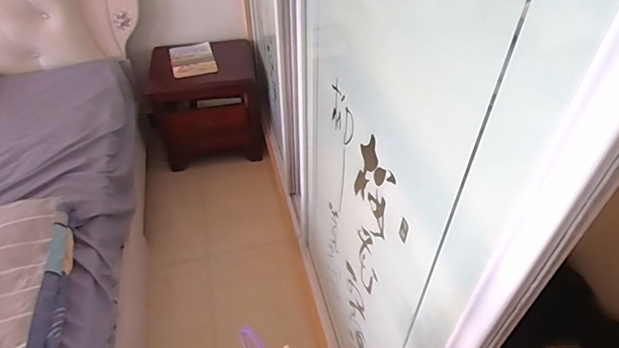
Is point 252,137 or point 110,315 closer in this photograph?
point 110,315

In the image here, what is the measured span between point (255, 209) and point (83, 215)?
2.274 feet

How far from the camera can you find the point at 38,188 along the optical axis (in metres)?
1.164

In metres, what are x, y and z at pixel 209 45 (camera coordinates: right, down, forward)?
(-0.393, -0.507, 1.646)

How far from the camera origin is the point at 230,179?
1.775 metres

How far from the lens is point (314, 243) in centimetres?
135.8

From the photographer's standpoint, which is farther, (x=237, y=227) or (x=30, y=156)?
(x=237, y=227)

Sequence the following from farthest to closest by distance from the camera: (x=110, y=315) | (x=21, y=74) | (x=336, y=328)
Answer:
(x=21, y=74) > (x=336, y=328) > (x=110, y=315)

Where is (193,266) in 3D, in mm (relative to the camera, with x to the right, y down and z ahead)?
(-427, 341, 1544)

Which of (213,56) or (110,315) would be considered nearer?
(110,315)

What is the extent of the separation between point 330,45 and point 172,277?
1.072 m

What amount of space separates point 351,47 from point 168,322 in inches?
49.89

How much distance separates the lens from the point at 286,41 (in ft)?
3.994

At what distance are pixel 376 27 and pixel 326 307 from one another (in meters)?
1.108

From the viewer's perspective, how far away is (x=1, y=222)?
0.978m

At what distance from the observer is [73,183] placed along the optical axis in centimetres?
119.9

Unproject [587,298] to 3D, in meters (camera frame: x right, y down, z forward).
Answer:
(0.609, 0.273, 0.918)

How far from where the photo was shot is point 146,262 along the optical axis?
1.495 meters

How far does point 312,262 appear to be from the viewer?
1.361 m

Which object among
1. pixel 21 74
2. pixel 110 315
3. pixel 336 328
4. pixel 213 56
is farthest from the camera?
pixel 213 56

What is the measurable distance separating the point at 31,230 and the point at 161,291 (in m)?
0.608

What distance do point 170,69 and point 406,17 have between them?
0.949m

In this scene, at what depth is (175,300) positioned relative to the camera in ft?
4.932
